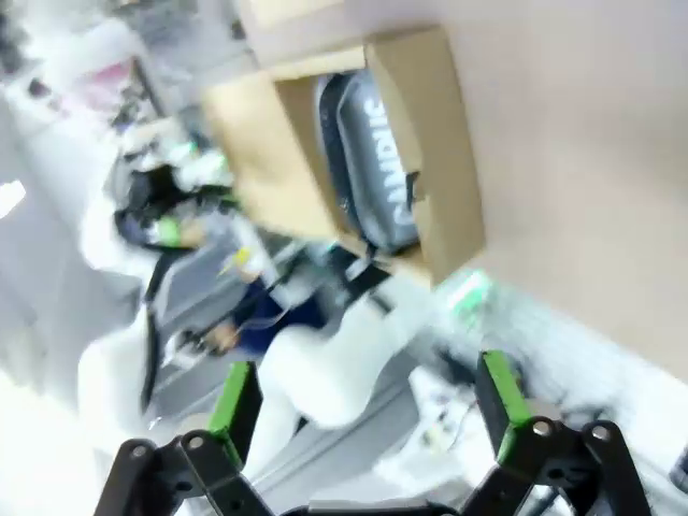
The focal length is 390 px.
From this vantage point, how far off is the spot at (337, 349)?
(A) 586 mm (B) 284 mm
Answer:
A
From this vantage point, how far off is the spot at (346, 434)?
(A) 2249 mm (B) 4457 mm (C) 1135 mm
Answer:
A
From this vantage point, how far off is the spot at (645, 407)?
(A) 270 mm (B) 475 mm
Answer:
B
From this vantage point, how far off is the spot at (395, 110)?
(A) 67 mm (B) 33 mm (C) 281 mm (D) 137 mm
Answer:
C
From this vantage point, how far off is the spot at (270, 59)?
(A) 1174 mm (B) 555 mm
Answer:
B
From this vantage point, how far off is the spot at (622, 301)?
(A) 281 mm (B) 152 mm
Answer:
A
